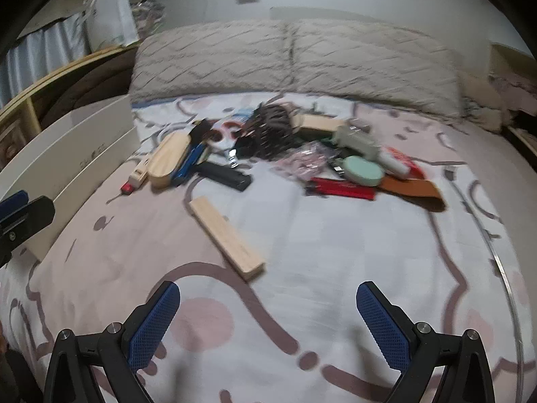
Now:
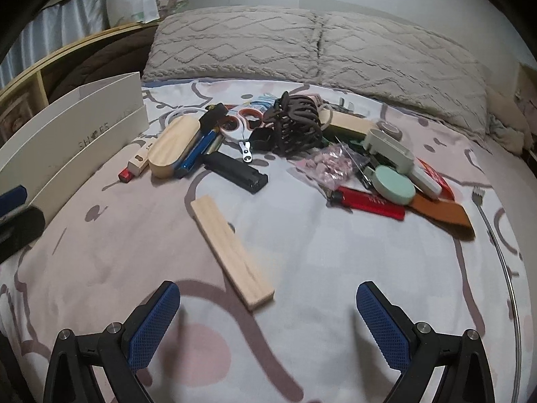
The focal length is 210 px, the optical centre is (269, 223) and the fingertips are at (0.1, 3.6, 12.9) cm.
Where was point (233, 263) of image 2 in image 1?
[229, 245]
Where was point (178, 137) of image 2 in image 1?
[171, 151]
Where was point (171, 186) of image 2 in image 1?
[170, 193]
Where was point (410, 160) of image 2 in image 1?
[376, 148]
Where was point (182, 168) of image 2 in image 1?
[178, 177]
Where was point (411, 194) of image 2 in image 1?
[380, 176]
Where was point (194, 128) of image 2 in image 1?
[185, 142]
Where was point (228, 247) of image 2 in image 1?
[225, 234]
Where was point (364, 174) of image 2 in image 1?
[335, 165]
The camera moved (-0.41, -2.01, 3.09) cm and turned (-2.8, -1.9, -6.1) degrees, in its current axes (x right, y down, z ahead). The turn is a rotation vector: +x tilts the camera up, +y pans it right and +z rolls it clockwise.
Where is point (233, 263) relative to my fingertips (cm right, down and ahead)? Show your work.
Same point in image 1: (229, 245)
Lens distortion: small
With the camera's turn undone = (229, 245) rotated by (2.8, 1.9, 6.1) degrees = (235, 231)
Parallax in y = 231 - 263 = -32 px
Pixels from centre = 231 - 223 = 8 px
Depth = (focal length * move down - pixels from centre * move ahead) / parallax = (210 * (-2.01) - 8 * 3.09) / (-32) = (-422.1 - 24.72) / (-32) = -446.82 / (-32) = 14.0 cm
Right of the camera: about -2.5 cm
Down from the camera: about 2.8 cm
From the fingertips = (right, down, depth) - fingertips = (-2.5, 2.8, 14.0) - (0.1, 3.6, 12.9) = (-2.6, -0.8, 1.1) cm
Would closing now pinch that exact spot? maybe
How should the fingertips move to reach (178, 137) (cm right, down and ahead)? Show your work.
Same point in image 1: (171, 151)
Lens distortion: too large to triangulate
Depth: about 20.8 cm
Right of the camera: about -10.3 cm
Down from the camera: about -9.8 cm
From the fingertips = (right, down, depth) - fingertips = (-10.3, -9.8, 20.8) - (0.1, 3.6, 12.9) = (-10.4, -13.4, 7.9) cm
Would closing now pinch that exact spot? no
